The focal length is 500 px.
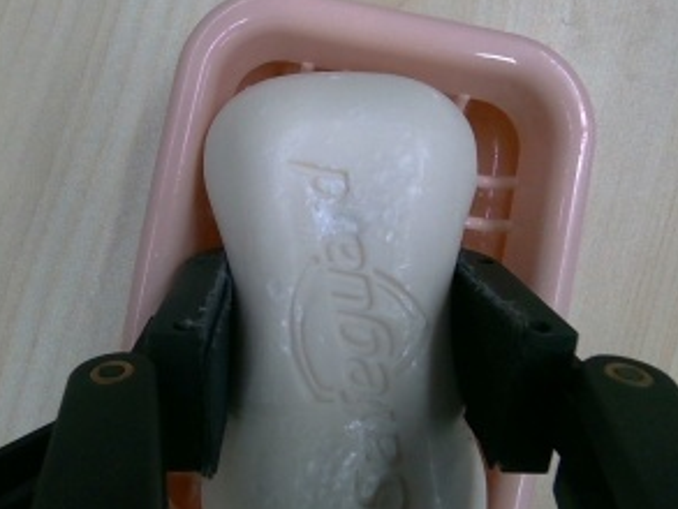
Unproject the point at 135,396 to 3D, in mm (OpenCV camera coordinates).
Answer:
(-25, 18, 60)

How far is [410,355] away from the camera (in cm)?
7.4

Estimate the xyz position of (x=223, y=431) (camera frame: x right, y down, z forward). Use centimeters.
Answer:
(-1.8, 2.7, 7.6)

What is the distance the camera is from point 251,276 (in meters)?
0.07

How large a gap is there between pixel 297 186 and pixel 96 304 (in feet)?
0.25

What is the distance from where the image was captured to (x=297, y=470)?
0.07 metres

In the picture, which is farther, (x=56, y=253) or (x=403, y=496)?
(x=56, y=253)

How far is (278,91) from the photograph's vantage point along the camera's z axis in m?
0.08

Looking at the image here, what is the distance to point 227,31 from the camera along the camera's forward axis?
9.5 centimetres

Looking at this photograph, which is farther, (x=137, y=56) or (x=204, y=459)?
(x=137, y=56)

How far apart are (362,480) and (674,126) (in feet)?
0.42

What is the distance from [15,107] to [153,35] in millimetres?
40

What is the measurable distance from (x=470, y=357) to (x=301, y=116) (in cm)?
4.6

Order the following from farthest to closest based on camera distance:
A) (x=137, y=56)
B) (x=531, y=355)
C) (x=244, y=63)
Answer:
(x=137, y=56)
(x=244, y=63)
(x=531, y=355)

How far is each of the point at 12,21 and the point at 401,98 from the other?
0.11m

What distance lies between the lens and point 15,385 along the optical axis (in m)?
0.12

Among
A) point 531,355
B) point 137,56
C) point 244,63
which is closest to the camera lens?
point 531,355

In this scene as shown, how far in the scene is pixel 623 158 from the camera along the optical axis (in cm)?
13.9

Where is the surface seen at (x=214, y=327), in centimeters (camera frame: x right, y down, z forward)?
(-1.8, 1.1, 7.2)

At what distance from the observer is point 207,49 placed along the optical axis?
0.09m

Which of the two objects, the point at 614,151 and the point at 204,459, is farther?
the point at 614,151

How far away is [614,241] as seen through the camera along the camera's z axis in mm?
139

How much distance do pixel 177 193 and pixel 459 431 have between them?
0.07 metres
